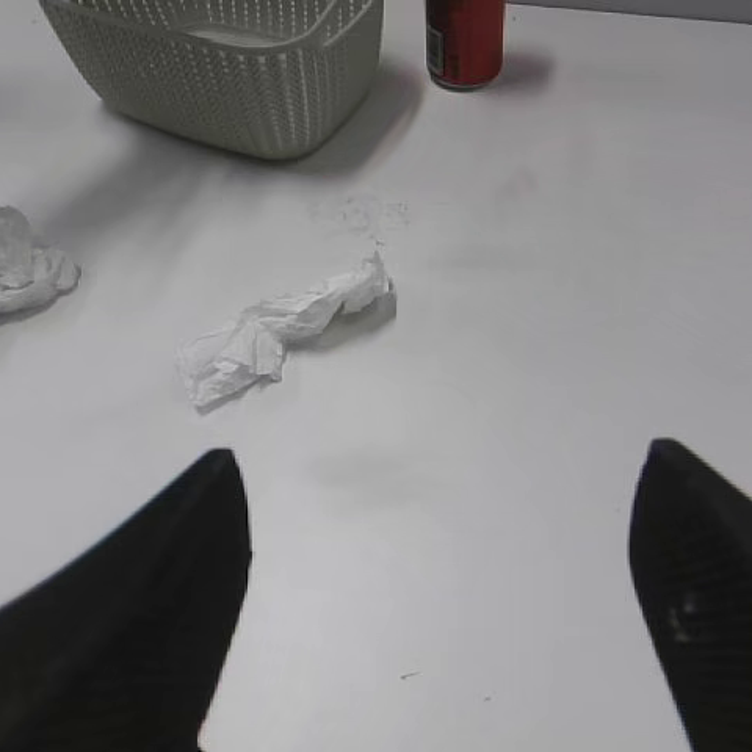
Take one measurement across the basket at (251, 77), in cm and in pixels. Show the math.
Actual size ≈ 18.8 cm
Edges: (86, 79), (372, 79)
Size in the image = 372 - 86 = 286 px
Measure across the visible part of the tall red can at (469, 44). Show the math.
Actual size ≈ 5.2 cm
Edges: (428, 44), (503, 44)
Size in the image = 503 - 428 = 75 px
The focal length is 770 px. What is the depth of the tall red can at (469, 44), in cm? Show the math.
Depth = focal length × actual size / size in the image = 770 × 5.2 / 75 = 53.4 cm
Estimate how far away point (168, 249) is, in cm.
45.4
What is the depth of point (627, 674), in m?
0.30
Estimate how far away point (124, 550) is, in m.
0.09
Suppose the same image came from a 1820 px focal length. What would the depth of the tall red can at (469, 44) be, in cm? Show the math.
Depth = focal length × actual size / size in the image = 1820 × 5.2 / 75 = 126.2 cm
